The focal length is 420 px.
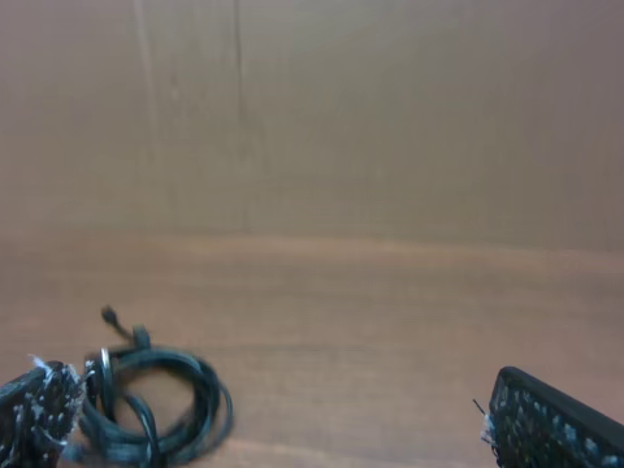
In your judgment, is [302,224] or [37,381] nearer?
[37,381]

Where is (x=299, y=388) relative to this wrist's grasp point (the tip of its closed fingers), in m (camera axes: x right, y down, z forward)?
(-0.005, 0.097, 0.265)

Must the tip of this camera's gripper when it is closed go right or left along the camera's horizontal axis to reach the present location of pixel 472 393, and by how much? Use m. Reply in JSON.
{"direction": "right", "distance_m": 0.137}

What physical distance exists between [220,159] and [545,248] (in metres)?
0.478

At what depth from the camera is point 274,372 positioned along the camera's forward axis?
37.6 cm

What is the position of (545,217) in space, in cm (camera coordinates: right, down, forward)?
(32.4, -2.3, 60.3)

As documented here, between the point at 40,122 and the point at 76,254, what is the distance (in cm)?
21.5

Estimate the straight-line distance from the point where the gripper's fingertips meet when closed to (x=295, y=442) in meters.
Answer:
0.245

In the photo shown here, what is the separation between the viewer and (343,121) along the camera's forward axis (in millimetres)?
582

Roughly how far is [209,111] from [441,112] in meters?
0.318

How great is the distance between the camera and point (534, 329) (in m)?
0.432

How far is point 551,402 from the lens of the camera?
0.254 ft

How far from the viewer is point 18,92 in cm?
61.0

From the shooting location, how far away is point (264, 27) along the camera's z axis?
1.795ft

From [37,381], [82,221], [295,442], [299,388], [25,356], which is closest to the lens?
[37,381]

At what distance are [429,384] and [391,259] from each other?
231 millimetres

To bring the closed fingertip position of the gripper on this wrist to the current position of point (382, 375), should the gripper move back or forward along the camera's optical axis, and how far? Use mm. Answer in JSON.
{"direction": "forward", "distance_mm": 280}

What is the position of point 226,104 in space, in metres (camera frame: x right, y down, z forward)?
(-0.121, -0.183, 0.589)

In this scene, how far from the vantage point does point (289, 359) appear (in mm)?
393

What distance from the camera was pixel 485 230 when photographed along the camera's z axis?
0.618 m

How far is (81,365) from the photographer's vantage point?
38.2cm

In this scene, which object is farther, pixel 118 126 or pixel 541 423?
pixel 118 126

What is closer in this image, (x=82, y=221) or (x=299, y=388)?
(x=299, y=388)

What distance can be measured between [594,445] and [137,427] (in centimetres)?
33.1

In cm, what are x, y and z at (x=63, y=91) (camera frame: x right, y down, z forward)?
(-37.1, -21.2, 60.4)

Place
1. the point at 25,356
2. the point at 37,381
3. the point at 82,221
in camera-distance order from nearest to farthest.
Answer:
the point at 37,381 < the point at 25,356 < the point at 82,221

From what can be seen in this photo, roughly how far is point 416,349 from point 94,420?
0.921ft
